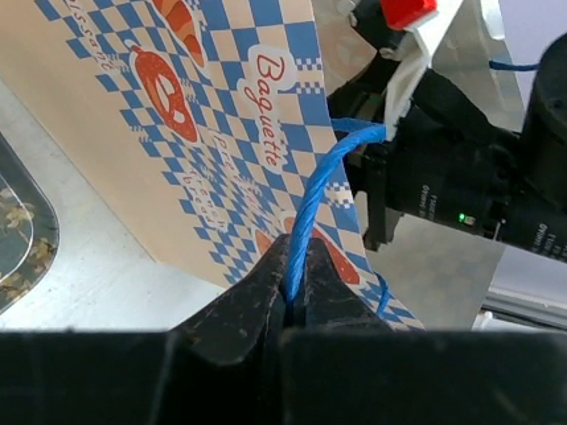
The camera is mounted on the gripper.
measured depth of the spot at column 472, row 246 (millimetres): 340
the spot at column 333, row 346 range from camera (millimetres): 34
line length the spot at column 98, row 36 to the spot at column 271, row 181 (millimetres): 107
